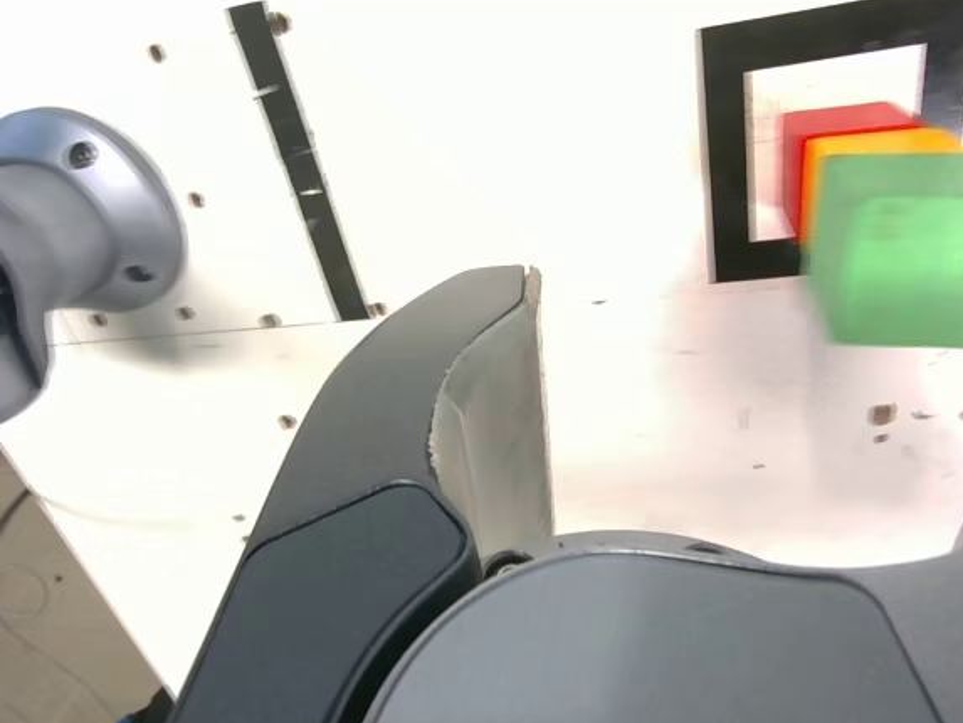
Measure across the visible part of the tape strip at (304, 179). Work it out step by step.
True size ≈ 14.9 cm
Edges: (245, 6), (353, 319)
Size in pixels = √((353 - 245)² + (319 - 6)²) = 331 px
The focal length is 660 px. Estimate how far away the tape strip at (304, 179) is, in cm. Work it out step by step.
Distance from the camera = focal length · true size / size in pixels = 660 · 14.9 / 331 = 29.7 cm
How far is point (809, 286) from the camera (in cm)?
29.1
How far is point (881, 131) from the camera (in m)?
0.213
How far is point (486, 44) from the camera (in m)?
0.265
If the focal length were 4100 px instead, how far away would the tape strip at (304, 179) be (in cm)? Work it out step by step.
Distance from the camera = focal length · true size / size in pixels = 4100 · 14.9 / 331 = 184.6 cm
